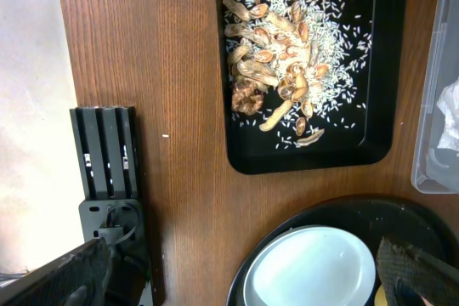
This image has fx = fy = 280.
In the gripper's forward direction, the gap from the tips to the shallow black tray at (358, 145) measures 24.7 centimeters.
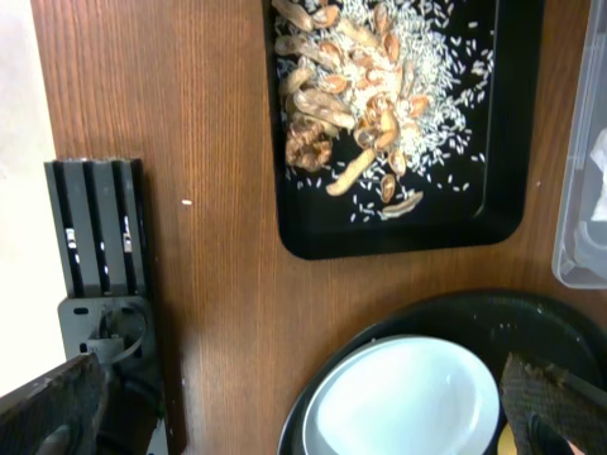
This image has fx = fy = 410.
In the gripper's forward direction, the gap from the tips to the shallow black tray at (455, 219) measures 24.5 centimeters.
